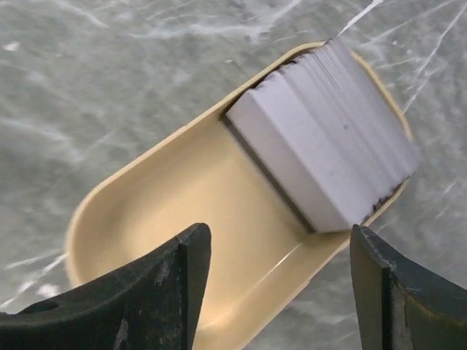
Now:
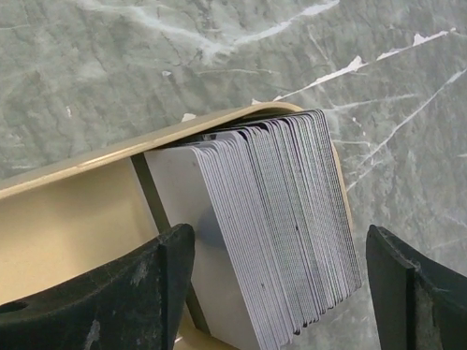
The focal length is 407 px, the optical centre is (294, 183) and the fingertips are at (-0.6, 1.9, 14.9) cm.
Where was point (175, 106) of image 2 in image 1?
[242, 81]
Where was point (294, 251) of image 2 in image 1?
[350, 144]
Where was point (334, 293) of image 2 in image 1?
[395, 168]
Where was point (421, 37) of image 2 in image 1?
out of view
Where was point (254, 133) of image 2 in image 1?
[288, 68]
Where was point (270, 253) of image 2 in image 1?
[331, 149]
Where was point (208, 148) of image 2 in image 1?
[260, 88]
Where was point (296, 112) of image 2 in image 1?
[319, 46]
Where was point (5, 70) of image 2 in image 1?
[133, 94]
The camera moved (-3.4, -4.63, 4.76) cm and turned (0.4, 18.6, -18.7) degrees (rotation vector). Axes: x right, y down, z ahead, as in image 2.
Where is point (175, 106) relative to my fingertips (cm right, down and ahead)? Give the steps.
Match in image 1: (242, 81)
Lens distortion: small
With the camera's turn undone = (242, 81) rotated by (-0.4, -18.6, 18.7) degrees = (140, 40)
Shift in y = 40 − 106 = -66 px
Pixels from centre = 40 − 183 = -143 px
Depth = (focal length × move down − pixels from centre × move ahead) ÷ shift = (407 × (-4.63) − (-143) × 4.76) ÷ (-66) = (-1884.41 − (-680.68)) ÷ (-66) = -1203.73 ÷ (-66) = 18.2 cm
Right of the camera = (x − centre x) × depth ÷ focal length = (175 − 294) × 18.2 ÷ 407 = -5.3 cm
Down from the camera = (y − centre y) × depth ÷ focal length = (106 − 183) × 18.2 ÷ 407 = -3.4 cm
From the fingertips = (right, down, depth) − fingertips = (-5.3, -3.4, 18.2) − (-0.6, 1.9, 14.9) = (-4.7, -5.3, 3.3) cm
Between the fingers? no
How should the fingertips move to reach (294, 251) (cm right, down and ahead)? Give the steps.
Match in image 1: (350, 144)
Lens distortion: small
With the camera's turn undone = (350, 144) rotated by (-0.4, -18.6, 18.7) degrees = (228, 145)
Shift in y = 145 − 251 = -106 px
Pixels from centre = 145 − 183 = -38 px
Depth = (focal length × move down − pixels from centre × move ahead) ÷ shift = (407 × (-4.63) − (-38) × 4.76) ÷ (-106) = (-1884.41 − (-180.88)) ÷ (-106) = -1703.53 ÷ (-106) = 16.1 cm
Right of the camera = (x − centre x) × depth ÷ focal length = (294 − 294) × 16.1 ÷ 407 = 0.0 cm
Down from the camera = (y − centre y) × depth ÷ focal length = (251 − 183) × 16.1 ÷ 407 = 2.7 cm
From the fingertips = (right, down, depth) − fingertips = (0.0, 2.7, 16.1) − (-0.6, 1.9, 14.9) = (0.6, 0.8, 1.2) cm
Between the fingers? maybe
